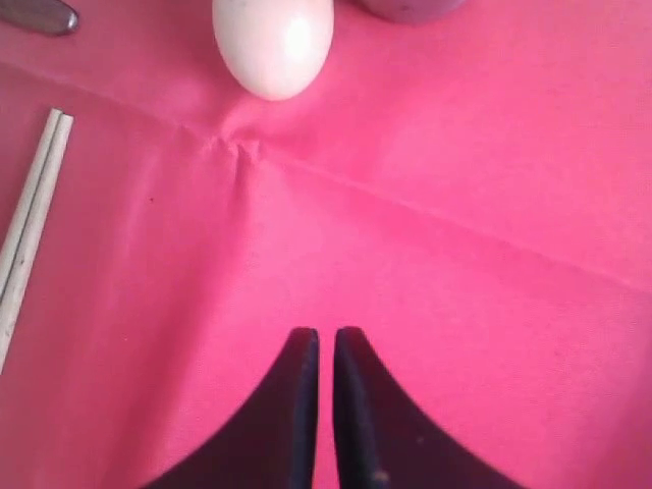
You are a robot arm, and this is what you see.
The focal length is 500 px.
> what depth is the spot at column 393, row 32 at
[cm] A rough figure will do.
Approximately 19 cm
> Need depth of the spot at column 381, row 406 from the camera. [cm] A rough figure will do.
Approximately 8 cm
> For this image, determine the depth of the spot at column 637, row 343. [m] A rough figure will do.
Approximately 0.18 m
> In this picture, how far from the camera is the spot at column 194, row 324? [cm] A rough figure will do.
Approximately 20 cm
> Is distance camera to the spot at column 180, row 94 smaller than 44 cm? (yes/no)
Yes
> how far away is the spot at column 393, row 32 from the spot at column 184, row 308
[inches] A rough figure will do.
Approximately 5 in
